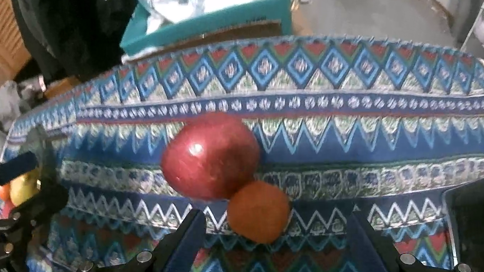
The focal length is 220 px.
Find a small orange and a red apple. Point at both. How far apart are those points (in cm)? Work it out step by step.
Small orange: pixel (258, 211), depth ≈ 14.1 cm
Red apple: pixel (211, 156), depth ≈ 13.4 cm
Difference across the image ≈ 4.6 cm
Depth difference = 14.1 − 13.4 = 0.7 cm
Distance = √(difference across the image² + depth difference²) = √(4.6² + 0.7²) = 4.7 cm
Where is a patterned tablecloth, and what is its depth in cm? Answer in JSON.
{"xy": [355, 126], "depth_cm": 19.6}
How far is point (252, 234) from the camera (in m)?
0.143
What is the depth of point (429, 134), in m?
0.184
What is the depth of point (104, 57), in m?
0.519
